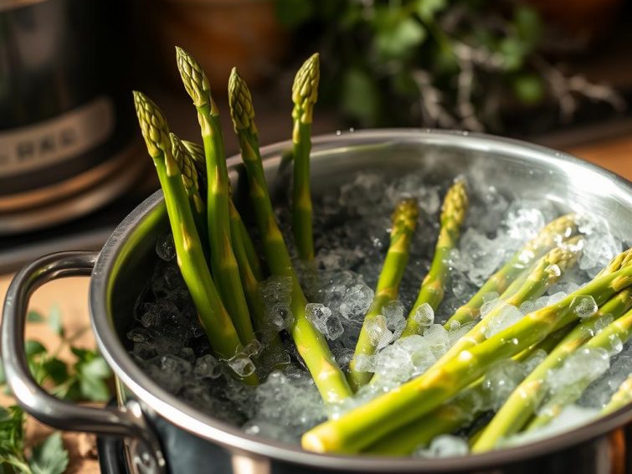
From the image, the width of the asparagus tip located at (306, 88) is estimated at 0.5 inches.
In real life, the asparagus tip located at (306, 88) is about 1.3 inches long.
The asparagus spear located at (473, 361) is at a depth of 23.3 inches.
